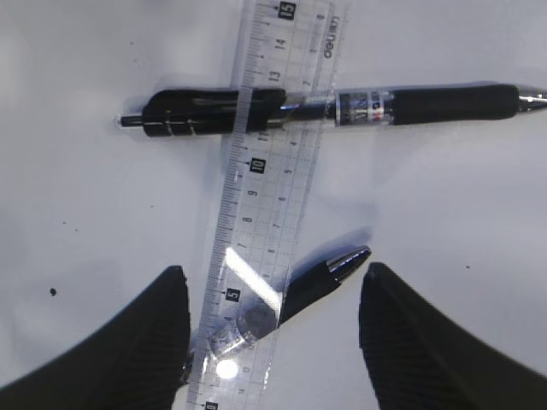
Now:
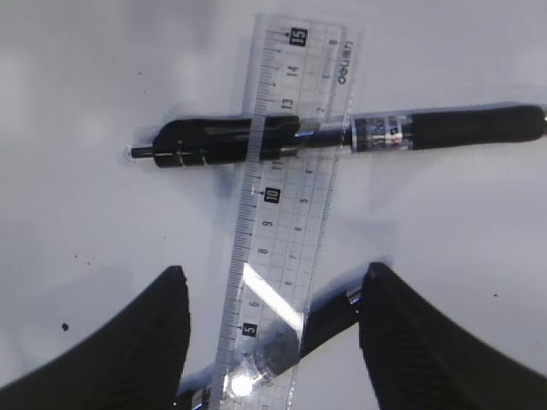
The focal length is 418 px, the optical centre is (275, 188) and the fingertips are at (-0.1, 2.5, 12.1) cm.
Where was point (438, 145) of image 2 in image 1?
[419, 121]
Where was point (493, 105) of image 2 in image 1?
[472, 83]
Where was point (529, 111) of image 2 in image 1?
[506, 90]
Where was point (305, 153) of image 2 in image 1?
[290, 125]
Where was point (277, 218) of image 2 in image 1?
[261, 187]
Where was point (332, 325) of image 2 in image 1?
[312, 290]
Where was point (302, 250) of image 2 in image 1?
[286, 220]
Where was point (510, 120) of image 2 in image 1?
[487, 98]
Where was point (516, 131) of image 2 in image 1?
[492, 109]
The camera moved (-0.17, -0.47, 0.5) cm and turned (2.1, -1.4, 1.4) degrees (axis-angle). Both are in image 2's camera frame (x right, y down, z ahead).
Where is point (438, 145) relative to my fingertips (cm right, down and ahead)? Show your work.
Same point in image 1: (419, 121)
Lens distortion: small
Corrected for the turn = (419, 121) rotated by (-2.1, 1.4, -1.4) degrees = (428, 132)
Shift in y = 132 - 145 = -13 px
Pixels from centre = 132 - 188 = -56 px
Depth = (focal length · move down - pixels from centre · move ahead) / shift = (418 · (-0.47) - (-56) · 0.5) / (-13) = (-196.46 - (-28)) / (-13) = -168.46 / (-13) = 13.0 cm
Right of the camera = (x - centre x) · depth / focal length = (438 - 275) · 13.0 / 418 = 5.1 cm
Down from the camera = (y - centre y) · depth / focal length = (145 - 188) · 13.0 / 418 = -1.3 cm
Offset = (right, down, depth) - fingertips = (5.1, -1.3, 13.0) - (-0.1, 2.5, 12.1) = (5.2, -3.8, 0.9) cm
Would the fingertips close on that exact spot? no
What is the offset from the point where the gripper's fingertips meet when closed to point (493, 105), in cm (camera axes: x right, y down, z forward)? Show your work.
Same point in image 1: (472, 83)
Lens distortion: small
Corrected for the turn = (472, 83) rotated by (-2.1, 1.4, -1.4) degrees = (480, 93)
Shift in x = 480 - 493 = -13 px
Pixels from centre = 480 - 275 = 205 px
Depth = (focal length · move right - pixels from centre · move ahead) / shift = (418 · (-0.17) - 205 · 0.5) / (-13) = (-71.06 - 102.5) / (-13) = -173.56 / (-13) = 13.4 cm
Right of the camera = (x - centre x) · depth / focal length = (493 - 275) · 13.4 / 418 = 7.0 cm
Down from the camera = (y - centre y) · depth / focal length = (105 - 188) · 13.4 / 418 = -2.7 cm
Offset = (right, down, depth) - fingertips = (7.0, -2.7, 13.4) - (-0.1, 2.5, 12.1) = (7.1, -5.2, 1.3) cm
Would the fingertips close on that exact spot? no
